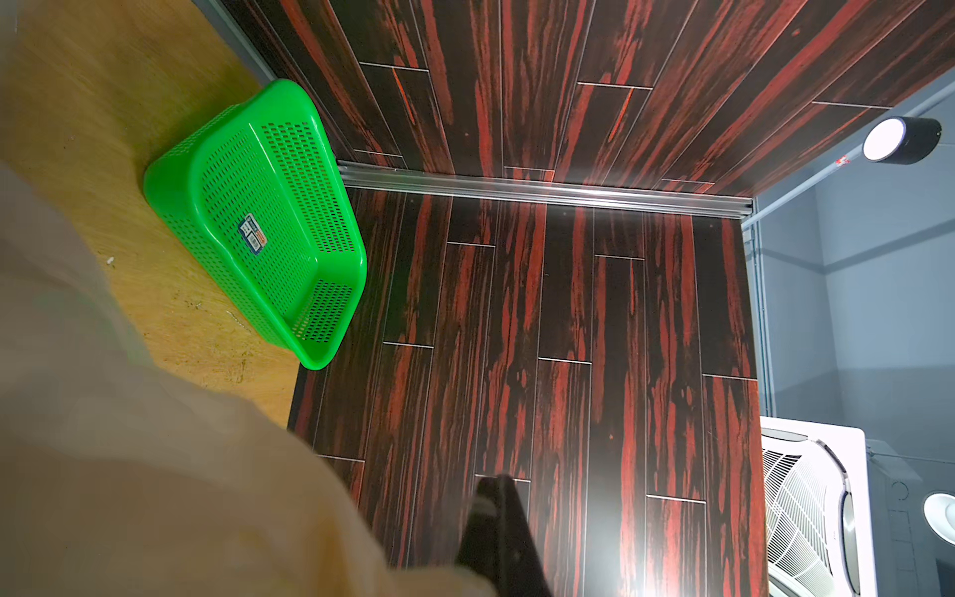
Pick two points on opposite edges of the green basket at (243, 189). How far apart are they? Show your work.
Physical size ≈ 24.0 cm
Edge pixels: (217, 283), (340, 178)
Size in the image = sqrt((340 - 217)^2 + (283 - 178)^2) = 162 px
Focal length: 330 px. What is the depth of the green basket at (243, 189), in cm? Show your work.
Depth = focal length * physical size / size in the image = 330 * 24.0 / 162 = 48.9 cm
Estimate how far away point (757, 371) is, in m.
0.709
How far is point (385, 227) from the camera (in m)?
0.780
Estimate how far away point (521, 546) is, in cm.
6.8
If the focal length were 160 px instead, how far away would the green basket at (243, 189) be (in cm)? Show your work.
Depth = focal length * physical size / size in the image = 160 * 24.0 / 162 = 23.7 cm
